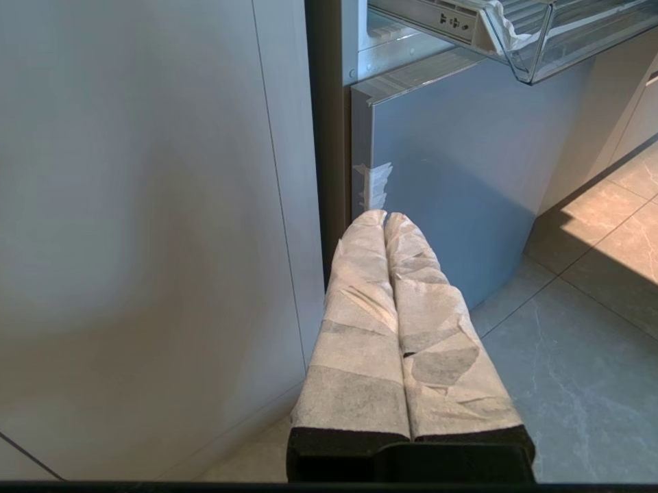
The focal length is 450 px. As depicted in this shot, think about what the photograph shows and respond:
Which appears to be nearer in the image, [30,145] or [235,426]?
[30,145]

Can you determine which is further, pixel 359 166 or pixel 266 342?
pixel 266 342

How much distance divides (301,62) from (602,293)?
1.18 metres

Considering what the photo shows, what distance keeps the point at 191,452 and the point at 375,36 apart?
844 millimetres

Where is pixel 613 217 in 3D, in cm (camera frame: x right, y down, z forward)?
(98.2, -10.2, 154.4)

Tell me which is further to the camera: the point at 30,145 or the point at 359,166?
the point at 359,166

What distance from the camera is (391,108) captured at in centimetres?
59.3

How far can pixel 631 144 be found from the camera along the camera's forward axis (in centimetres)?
162.4

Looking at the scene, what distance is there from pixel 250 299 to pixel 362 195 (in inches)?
10.18

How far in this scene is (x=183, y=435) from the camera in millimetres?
875

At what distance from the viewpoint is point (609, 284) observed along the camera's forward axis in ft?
4.41

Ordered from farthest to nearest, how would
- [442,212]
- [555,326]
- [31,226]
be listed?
[555,326], [442,212], [31,226]

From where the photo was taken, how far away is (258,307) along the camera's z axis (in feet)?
2.60

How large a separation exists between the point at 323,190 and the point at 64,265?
39.7cm

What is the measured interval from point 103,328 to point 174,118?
0.30m

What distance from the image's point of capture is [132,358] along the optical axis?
67.6 cm

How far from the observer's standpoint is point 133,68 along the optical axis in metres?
0.45

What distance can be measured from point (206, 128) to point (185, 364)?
1.348 feet

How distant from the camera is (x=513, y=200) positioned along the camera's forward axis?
1016 mm

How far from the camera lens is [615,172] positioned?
1.73 metres

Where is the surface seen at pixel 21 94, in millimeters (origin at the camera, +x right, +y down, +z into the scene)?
(-270, -133, 408)

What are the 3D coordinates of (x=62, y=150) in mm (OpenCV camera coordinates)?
(-263, -94, 456)

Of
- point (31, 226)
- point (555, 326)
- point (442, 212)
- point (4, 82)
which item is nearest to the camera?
point (4, 82)
